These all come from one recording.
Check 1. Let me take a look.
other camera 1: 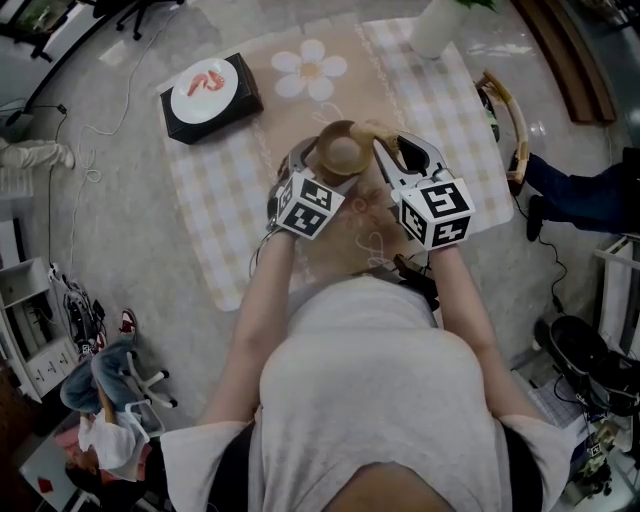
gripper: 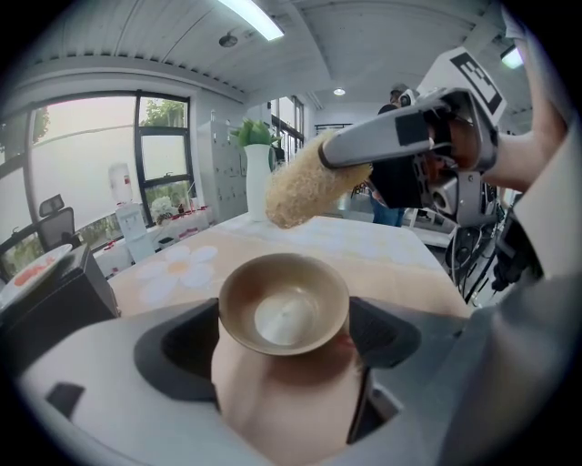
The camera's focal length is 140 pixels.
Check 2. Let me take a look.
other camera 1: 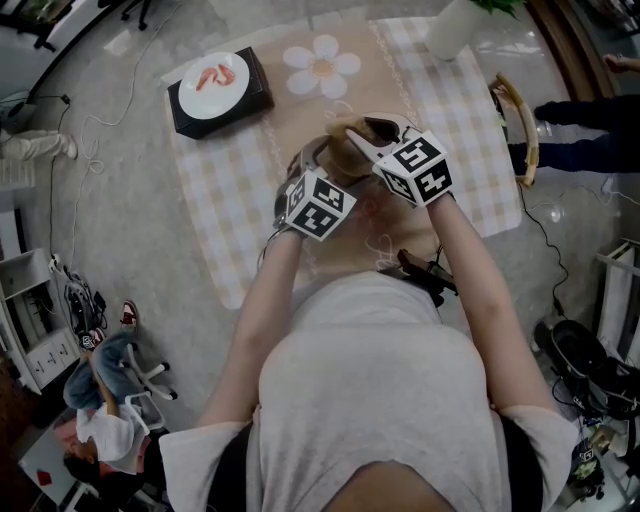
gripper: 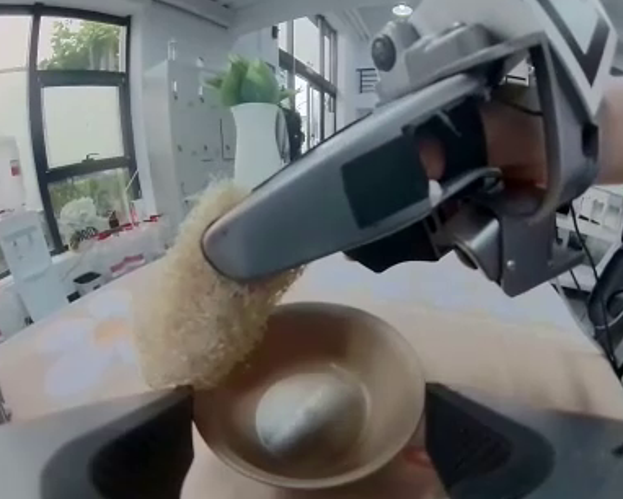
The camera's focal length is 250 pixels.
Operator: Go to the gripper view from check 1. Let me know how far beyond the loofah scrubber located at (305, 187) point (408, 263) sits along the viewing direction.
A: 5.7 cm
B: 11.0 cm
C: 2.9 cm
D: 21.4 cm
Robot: B: 11.0 cm
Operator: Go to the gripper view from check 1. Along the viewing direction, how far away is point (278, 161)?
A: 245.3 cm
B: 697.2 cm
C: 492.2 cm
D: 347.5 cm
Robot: D: 347.5 cm
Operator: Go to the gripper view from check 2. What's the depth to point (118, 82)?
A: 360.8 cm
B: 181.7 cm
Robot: B: 181.7 cm
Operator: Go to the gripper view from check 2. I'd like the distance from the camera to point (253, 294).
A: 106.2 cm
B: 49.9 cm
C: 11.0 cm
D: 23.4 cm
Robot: C: 11.0 cm
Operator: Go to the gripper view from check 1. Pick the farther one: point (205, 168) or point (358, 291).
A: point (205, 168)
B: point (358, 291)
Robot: A: point (205, 168)
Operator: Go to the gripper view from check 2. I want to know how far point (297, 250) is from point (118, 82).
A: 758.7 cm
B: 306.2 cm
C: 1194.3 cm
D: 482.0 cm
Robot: B: 306.2 cm
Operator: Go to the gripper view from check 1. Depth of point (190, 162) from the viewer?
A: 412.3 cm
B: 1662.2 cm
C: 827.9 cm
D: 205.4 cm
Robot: D: 205.4 cm
